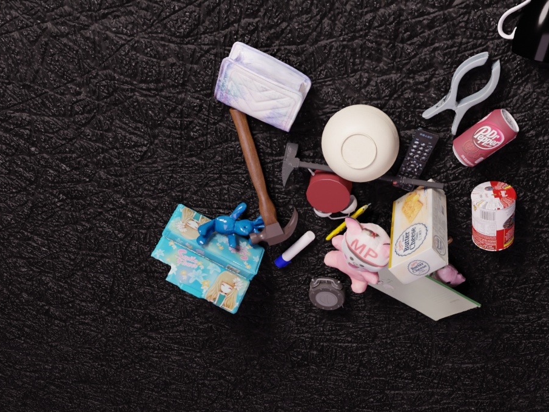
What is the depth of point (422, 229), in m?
1.082
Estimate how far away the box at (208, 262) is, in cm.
125.8
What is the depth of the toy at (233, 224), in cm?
126.2
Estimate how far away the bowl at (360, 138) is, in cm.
104.6
